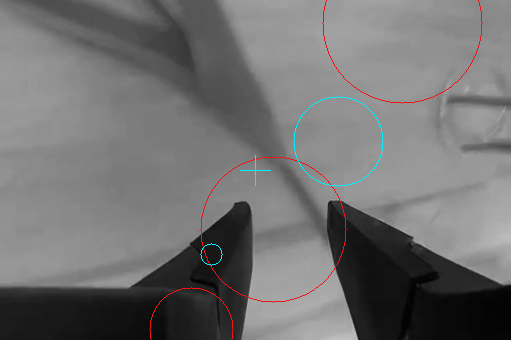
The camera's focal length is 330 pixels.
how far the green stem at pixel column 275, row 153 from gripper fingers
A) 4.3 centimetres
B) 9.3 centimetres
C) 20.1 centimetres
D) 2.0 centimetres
A) 4.3 centimetres
